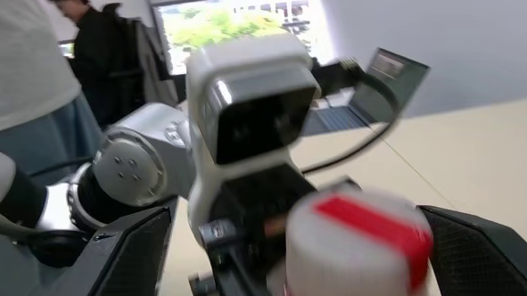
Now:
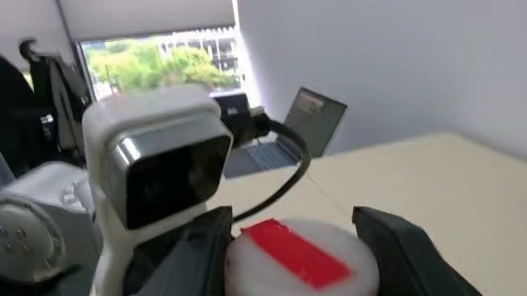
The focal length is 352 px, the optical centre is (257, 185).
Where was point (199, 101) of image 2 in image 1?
moved
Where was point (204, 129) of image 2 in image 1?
moved
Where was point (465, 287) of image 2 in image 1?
on the gripper
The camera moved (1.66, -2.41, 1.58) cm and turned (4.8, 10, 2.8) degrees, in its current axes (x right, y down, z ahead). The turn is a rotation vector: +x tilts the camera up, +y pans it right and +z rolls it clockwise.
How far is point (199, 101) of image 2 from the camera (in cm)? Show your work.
Match in image 1: it moved, so can't triangulate
Depth by eye: about 12.8 cm
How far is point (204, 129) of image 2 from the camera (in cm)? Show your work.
Match in image 1: it moved, so can't triangulate
Depth by eye: about 12.4 cm
